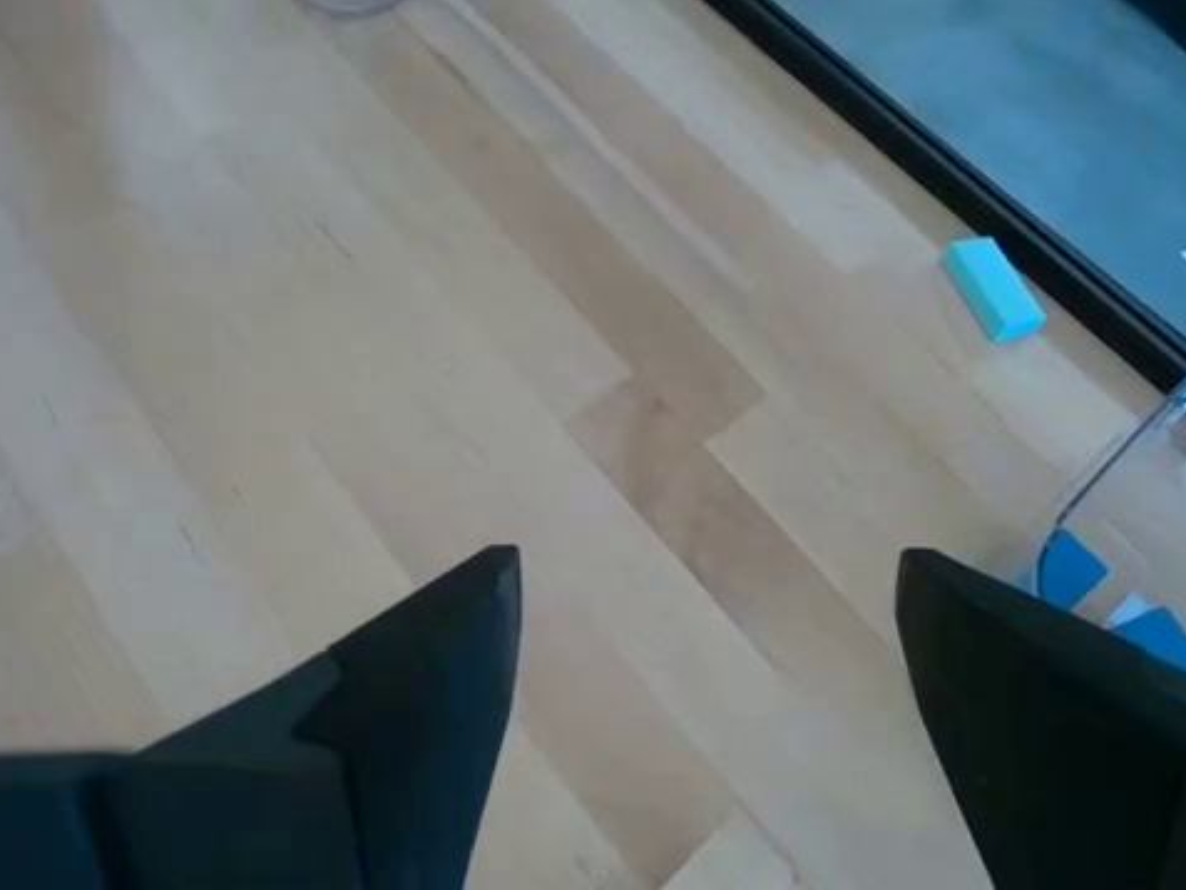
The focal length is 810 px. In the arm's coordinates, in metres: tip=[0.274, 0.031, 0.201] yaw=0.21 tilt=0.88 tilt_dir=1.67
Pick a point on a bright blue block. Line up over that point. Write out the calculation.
Bright blue block: at (1010, 316)
Spot straight below the gripper: (598, 780)
Offset right in the image ~ 0.215 m
Offset up in the image ~ 0.235 m
Image right, in the arm's axes = (cos(yaw), sin(yaw)) = (cos(0.21), sin(0.21)) = (0.978, 0.208)
Image up, in the arm's axes = (-sin(yaw), cos(yaw)) = (-0.208, 0.978)
Move = offset right * image right + offset up * image up = 0.215 * (0.978, 0.208) + 0.235 * (-0.208, 0.978) = (0.161, 0.275) m
Goal = tip + move = (0.274, 0.031) + (0.161, 0.275) = (0.435, 0.306) m
Distance to move = sqrt(0.161**2 + 0.275**2) = 0.319 m
Lined up already (within 0.02 m)? 0.319 >= 0.02, so no
